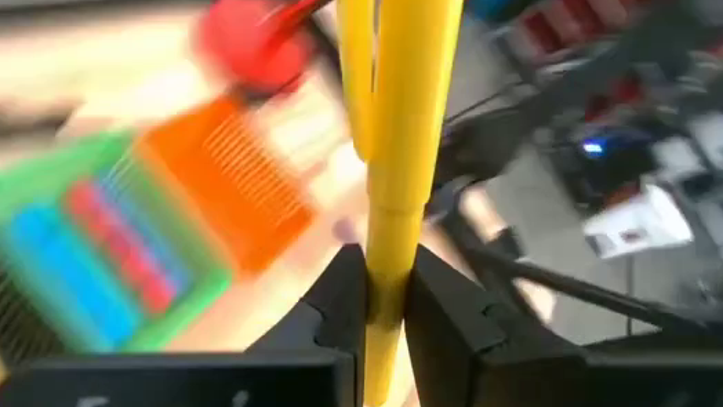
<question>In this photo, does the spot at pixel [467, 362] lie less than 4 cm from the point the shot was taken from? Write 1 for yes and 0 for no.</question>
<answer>0</answer>
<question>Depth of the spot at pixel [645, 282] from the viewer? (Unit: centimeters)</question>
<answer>It's roughly 399.4 cm from the lens.</answer>
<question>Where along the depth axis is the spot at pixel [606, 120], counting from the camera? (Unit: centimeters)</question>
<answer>Approximately 348.1 cm.</answer>
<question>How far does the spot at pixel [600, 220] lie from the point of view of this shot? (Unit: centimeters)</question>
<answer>It's about 357.0 cm away.</answer>
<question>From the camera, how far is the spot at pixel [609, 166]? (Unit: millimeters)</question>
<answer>Roughly 3587 mm from the viewpoint.</answer>
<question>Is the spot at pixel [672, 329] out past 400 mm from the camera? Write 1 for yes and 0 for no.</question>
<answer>1</answer>
